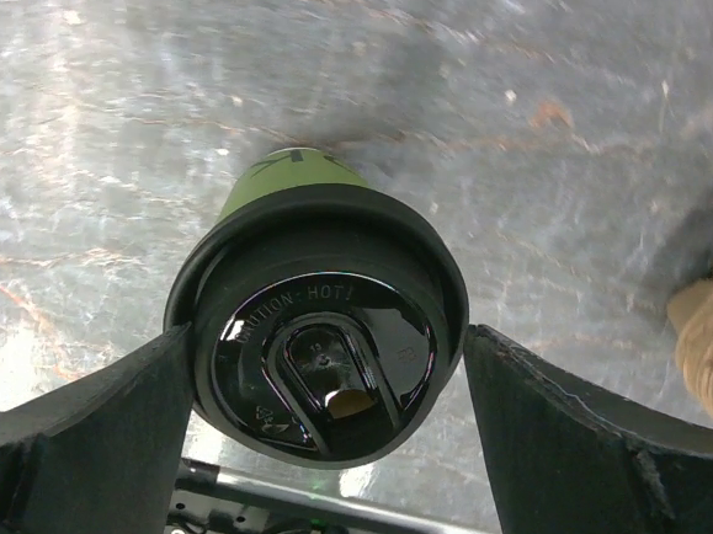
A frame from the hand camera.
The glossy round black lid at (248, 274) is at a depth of 130 mm.
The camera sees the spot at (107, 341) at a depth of 284 mm.
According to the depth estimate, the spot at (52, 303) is 271 mm from the camera.
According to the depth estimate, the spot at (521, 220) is 275 mm from the camera.
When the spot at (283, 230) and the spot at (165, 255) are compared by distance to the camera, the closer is the spot at (283, 230).
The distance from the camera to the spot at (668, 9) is 236 mm.
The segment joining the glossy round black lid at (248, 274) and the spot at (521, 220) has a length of 184 mm.
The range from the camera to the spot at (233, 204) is 186 mm.
